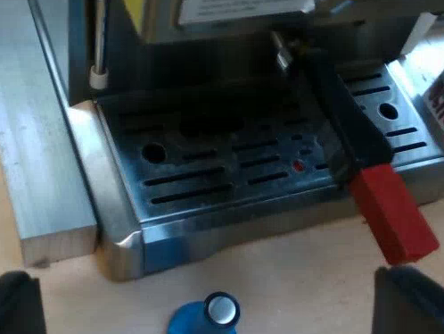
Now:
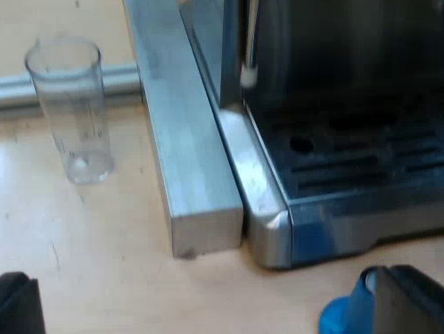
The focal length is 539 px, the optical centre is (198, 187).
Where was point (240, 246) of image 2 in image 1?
[95, 252]
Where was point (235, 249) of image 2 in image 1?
[90, 255]
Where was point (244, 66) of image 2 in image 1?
[94, 70]
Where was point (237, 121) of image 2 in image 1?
[88, 124]
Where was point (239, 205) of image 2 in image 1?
[92, 222]
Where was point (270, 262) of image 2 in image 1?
[123, 275]
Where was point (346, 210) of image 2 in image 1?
[194, 225]
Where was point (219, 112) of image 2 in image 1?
[68, 110]
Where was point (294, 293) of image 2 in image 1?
[145, 298]
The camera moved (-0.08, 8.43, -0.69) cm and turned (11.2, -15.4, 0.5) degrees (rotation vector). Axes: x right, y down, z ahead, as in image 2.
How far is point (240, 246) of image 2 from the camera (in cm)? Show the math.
In image 1: (95, 252)
Lens distortion: small
Corrected for the turn = (95, 252) rotated by (-11.2, 15.4, -0.5) degrees = (241, 362)
Shift in y = 362 - 246 = 116 px
Pixels from centre = 362 - 187 = 175 px
Depth = (focal length · move down - pixels from centre · move ahead) / shift = (539 · 8.43 - 175 · (-0.69)) / 116 = (4543.77 - (-120.75)) / 116 = 4664.52 / 116 = 40.2 cm
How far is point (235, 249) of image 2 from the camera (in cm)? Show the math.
In image 1: (90, 255)
Lens distortion: small
Corrected for the turn = (90, 255) rotated by (-11.2, 15.4, -0.5) degrees = (236, 365)
Shift in y = 365 - 249 = 116 px
Pixels from centre = 365 - 187 = 178 px
Depth = (focal length · move down - pixels from centre · move ahead) / shift = (539 · 8.43 - 178 · (-0.69)) / 116 = (4543.77 - (-122.82)) / 116 = 4666.59 / 116 = 40.2 cm
